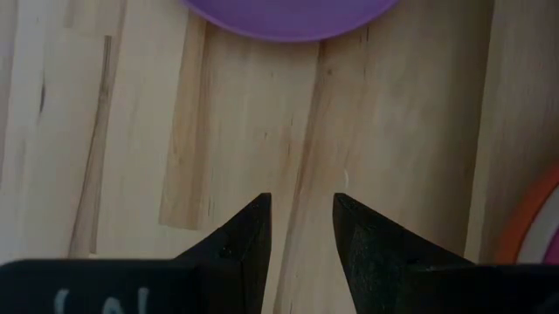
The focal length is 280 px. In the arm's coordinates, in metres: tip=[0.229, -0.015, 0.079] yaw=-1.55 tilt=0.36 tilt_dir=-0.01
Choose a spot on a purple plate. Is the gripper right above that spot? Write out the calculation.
Purple plate: pixel (271, 20)
Where the gripper would land: (295, 188)
Error right in the picture ≈ -0.016 m
Error up in the picture ≈ 0.110 m
Picture right, in the arm's axes = (cos(yaw), sin(yaw)) = (cos(-1.55), sin(-1.55)) = (0.021, -1.000)
Picture up, in the arm's axes = (-sin(yaw), cos(yaw)) = (1.000, 0.021)
Move = error right · picture right + error up · picture up = -0.016 · (0.021, -1.000) + 0.110 · (1.000, 0.021) = (0.110, 0.018) m
Goal = tip + move = (0.229, -0.015) + (0.110, 0.018) = (0.339, 0.003) m
Length of the move = √(0.110² + 0.018²) = 0.111 m
Lined up (within 0.02 m)? 0.111 ≥ 0.02, so no
